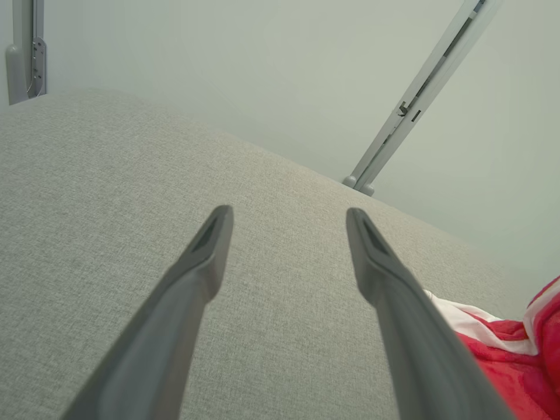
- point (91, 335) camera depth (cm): 18.8
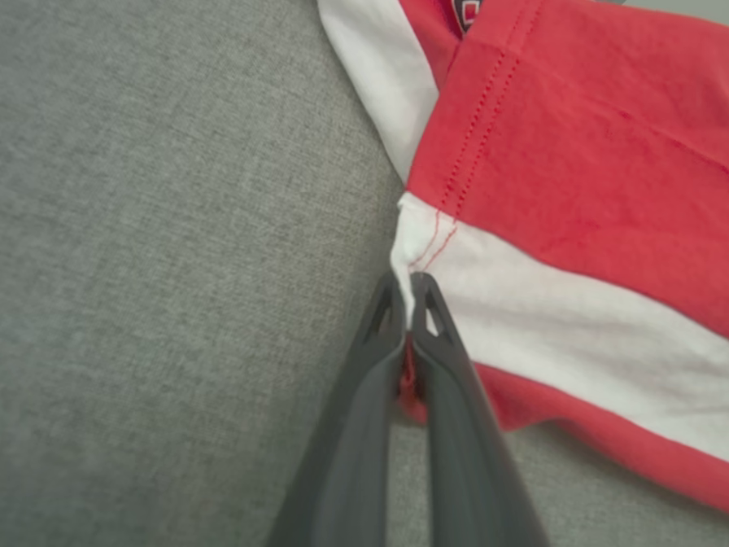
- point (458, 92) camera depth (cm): 12.0
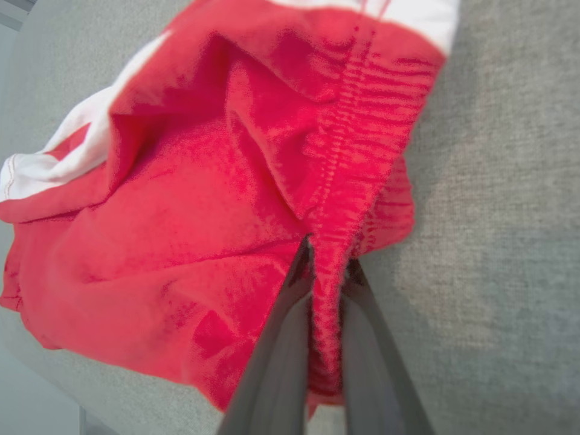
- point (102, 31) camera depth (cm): 23.4
